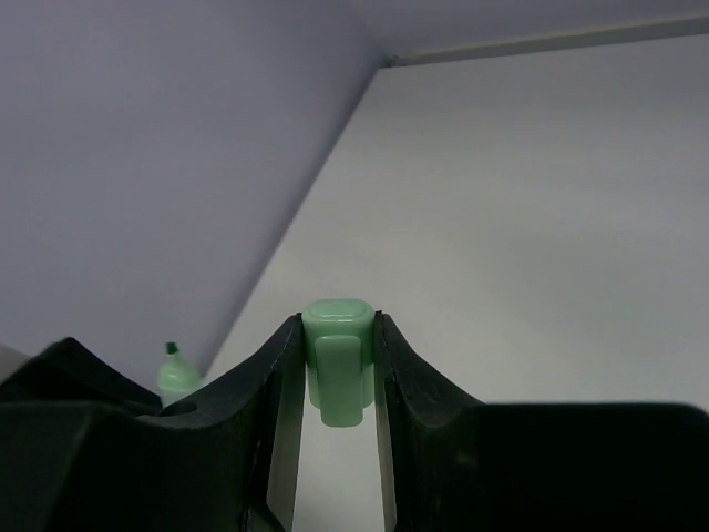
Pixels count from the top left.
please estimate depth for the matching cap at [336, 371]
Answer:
14.2 cm
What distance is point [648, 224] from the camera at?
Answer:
40.4 cm
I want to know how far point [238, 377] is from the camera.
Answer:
9.1 cm
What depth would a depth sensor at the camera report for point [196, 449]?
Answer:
4.6 cm
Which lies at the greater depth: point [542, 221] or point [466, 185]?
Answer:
point [466, 185]
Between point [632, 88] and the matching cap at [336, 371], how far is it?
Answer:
50.9 cm
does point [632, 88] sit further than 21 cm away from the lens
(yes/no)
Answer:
yes
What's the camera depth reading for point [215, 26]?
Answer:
61.2 cm
